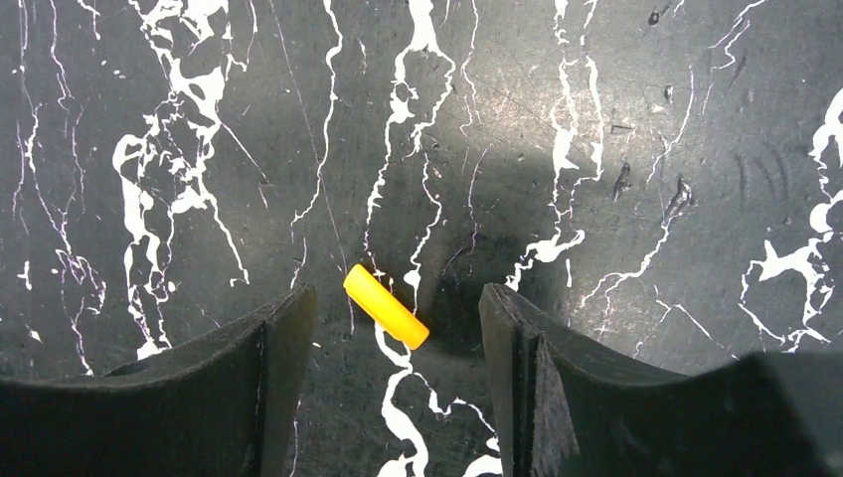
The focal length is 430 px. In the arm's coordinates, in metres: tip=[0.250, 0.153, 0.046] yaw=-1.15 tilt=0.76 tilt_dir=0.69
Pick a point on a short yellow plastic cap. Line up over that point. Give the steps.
Short yellow plastic cap: pixel (367, 292)
Going straight down, the gripper lands at: (420, 271)
Offset right in the picture ≈ -0.021 m
Offset up in the picture ≈ -0.008 m
Picture right, in the arm's axes = (cos(yaw), sin(yaw)) = (cos(-1.15), sin(-1.15)) = (0.408, -0.913)
Picture up, in the arm's axes = (-sin(yaw), cos(yaw)) = (0.913, 0.408)
Move = offset right × picture right + offset up × picture up = -0.021 × (0.408, -0.913) + (-0.008) × (0.913, 0.408) = (-0.016, 0.016) m
Target = tip + move = (0.250, 0.153) + (-0.016, 0.016) = (0.234, 0.169) m
Length of the move = √((-0.016)² + 0.016²) = 0.023 m
Lined up before moving (within 0.02 m)? 0.023 ≥ 0.02, so no
